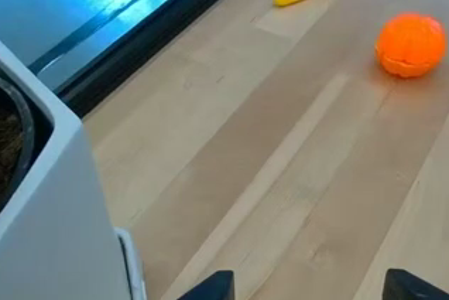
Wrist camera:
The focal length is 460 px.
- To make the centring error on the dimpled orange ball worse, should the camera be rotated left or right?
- Left
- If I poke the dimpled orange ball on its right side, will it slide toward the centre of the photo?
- Yes
